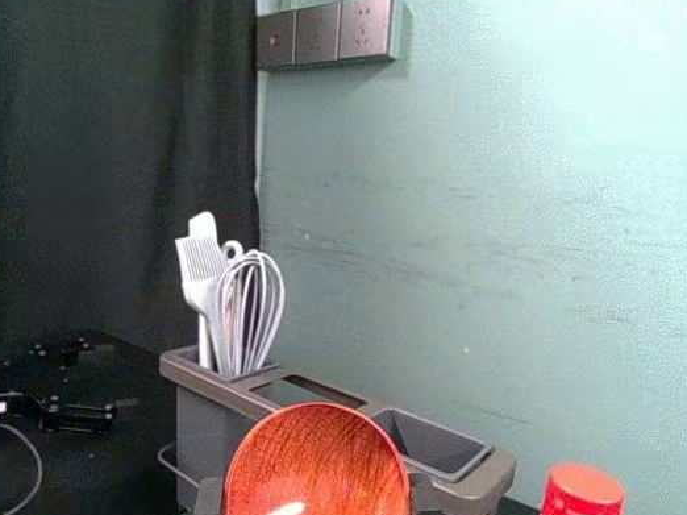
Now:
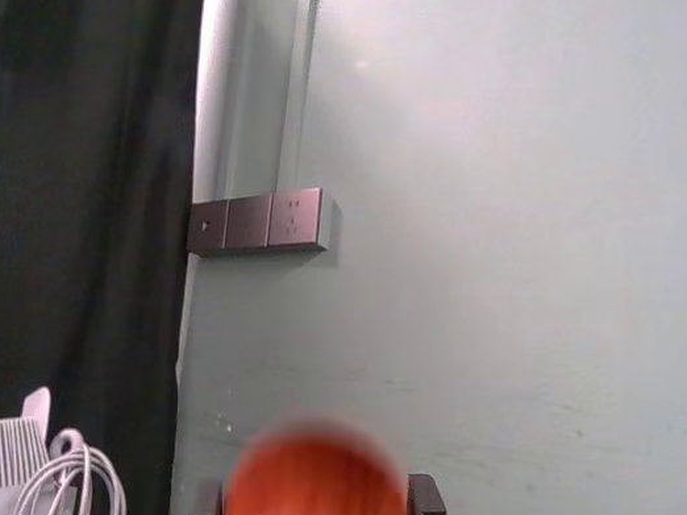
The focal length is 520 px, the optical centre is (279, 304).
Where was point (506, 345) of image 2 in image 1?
[568, 152]
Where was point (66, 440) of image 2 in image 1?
[230, 248]
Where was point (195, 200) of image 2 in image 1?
[261, 12]
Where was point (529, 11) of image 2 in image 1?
out of view
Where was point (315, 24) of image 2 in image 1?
out of view
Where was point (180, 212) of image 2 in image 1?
[247, 27]
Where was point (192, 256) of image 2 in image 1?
[262, 73]
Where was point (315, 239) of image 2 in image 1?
[386, 50]
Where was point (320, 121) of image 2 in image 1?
out of view
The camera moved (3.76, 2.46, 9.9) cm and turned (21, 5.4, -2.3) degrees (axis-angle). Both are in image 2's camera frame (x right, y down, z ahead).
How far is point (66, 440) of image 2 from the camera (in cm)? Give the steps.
In image 1: (230, 248)
Lens distortion: small
Without the rotation = (230, 248) rotated by (-21, -5.4, 2.3) degrees = (176, 439)
Parallax in x = 176 - 66 = 110 px
Pixels from centre = 176 - 279 = -103 px
Depth = (focal length · move right - pixels from centre · move ahead) / parallax = (520 · 3.76 - (-103) · 9.9) / 110 = (1955.2 - (-1019.7)) / 110 = 2974.9 / 110 = 27.0 cm
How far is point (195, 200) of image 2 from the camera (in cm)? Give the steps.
In image 1: (261, 12)
Lens distortion: small
Without the rotation = (261, 12) rotated by (-21, -5.4, 2.3) degrees = (223, 226)
Parallax in x = 223 - 195 = 28 px
Pixels from centre = 223 - 279 = -56 px
Depth = (focal length · move right - pixels from centre · move ahead) / parallax = (520 · 3.76 - (-56) · 9.9) / 28 = (1955.2 - (-554.4)) / 28 = 2509.6 / 28 = 89.6 cm
